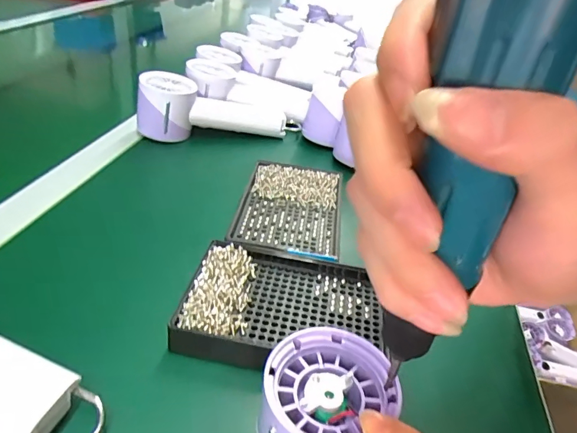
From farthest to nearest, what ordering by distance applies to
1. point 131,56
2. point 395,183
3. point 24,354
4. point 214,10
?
point 214,10 > point 131,56 > point 24,354 > point 395,183

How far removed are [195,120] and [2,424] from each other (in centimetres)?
35.3

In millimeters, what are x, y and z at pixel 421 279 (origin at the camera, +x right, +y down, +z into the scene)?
(41, 20, 133)

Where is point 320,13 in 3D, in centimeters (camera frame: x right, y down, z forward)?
(7.3, -46.9, 98.9)

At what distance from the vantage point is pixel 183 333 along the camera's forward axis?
253 millimetres

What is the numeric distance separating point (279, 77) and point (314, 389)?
1.655 ft

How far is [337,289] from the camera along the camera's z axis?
0.307 metres

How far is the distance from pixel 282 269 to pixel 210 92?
286 millimetres

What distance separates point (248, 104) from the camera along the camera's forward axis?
527mm

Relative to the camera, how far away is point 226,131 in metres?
0.513

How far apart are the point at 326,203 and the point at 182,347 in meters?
0.193

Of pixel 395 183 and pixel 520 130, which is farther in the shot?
pixel 395 183

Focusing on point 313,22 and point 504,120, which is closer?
point 504,120

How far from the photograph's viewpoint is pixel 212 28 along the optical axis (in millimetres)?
1760

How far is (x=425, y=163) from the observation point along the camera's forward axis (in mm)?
131

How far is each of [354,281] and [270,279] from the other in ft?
0.203

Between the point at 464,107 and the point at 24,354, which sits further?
the point at 24,354

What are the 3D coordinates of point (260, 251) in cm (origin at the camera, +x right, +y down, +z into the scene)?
(-2.1, 2.6, 31.9)

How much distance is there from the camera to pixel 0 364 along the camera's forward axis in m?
0.220

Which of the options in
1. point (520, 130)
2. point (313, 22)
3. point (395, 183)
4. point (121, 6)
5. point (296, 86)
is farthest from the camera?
point (121, 6)

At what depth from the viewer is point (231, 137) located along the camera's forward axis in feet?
1.690

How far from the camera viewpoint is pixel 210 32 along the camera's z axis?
5.797 ft

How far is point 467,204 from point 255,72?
52.2 cm
